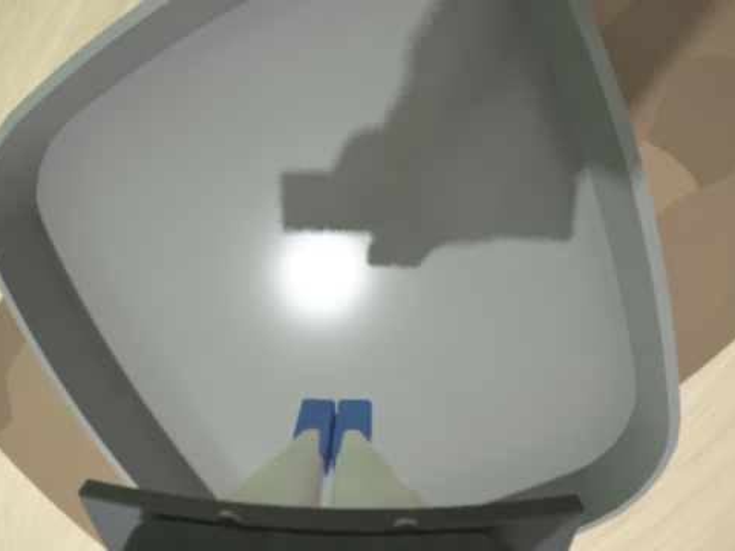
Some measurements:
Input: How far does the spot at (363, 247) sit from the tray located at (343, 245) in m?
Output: 0.008 m
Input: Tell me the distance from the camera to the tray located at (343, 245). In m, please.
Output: 0.191 m
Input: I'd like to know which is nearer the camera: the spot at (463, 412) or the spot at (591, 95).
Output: The spot at (591, 95)
